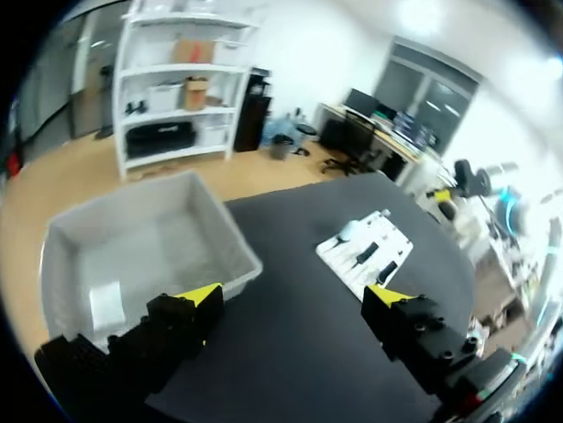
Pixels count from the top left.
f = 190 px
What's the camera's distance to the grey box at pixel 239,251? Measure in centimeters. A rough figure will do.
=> 25 cm
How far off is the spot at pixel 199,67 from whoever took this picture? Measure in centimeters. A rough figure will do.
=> 116 cm
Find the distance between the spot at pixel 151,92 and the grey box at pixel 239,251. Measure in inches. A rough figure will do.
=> 66 in
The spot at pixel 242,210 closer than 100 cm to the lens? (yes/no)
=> yes
